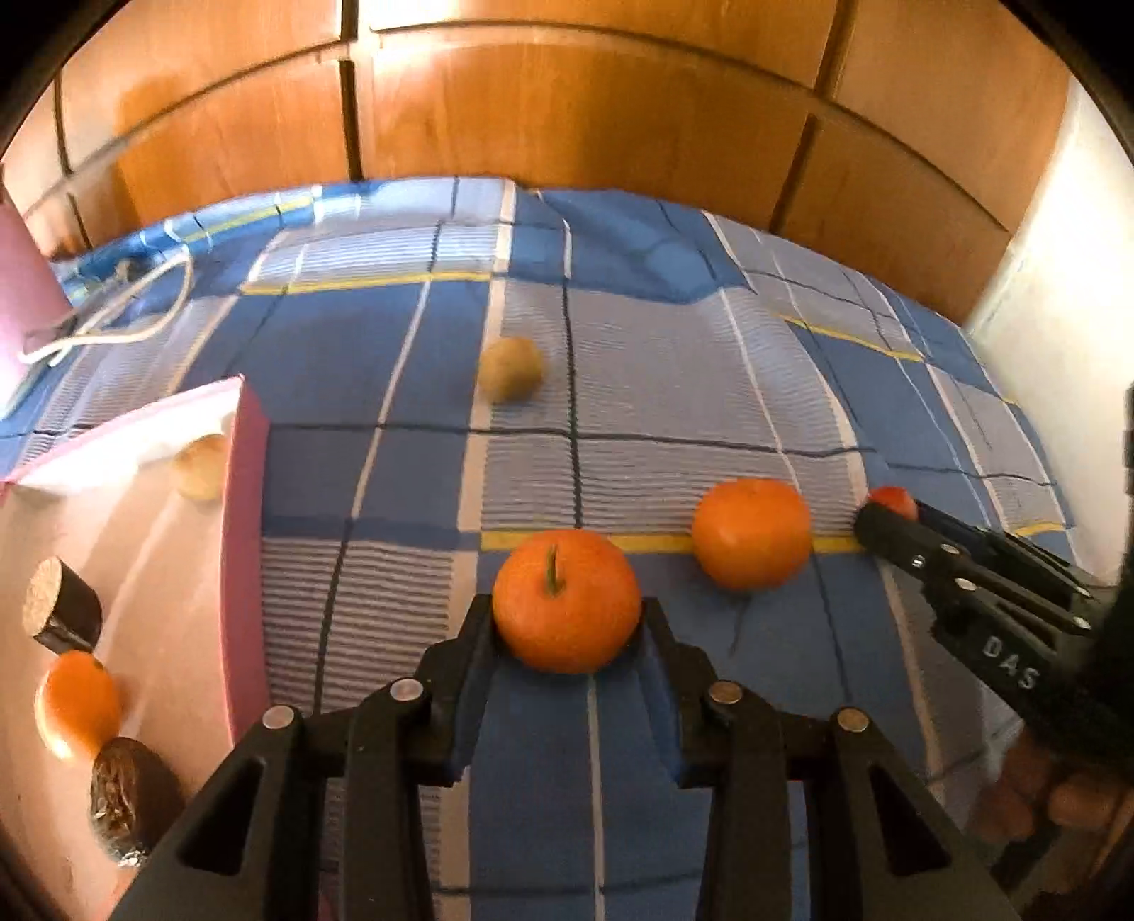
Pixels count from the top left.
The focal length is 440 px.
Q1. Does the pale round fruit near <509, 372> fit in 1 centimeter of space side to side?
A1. No

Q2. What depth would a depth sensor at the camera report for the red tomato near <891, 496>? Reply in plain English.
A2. That's 14.1 centimeters.

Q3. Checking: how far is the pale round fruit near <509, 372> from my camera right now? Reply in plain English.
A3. Somewhere near 16.1 centimeters.

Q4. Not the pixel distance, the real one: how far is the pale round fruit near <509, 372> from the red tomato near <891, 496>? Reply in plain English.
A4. Somewhere around 16.3 centimeters.

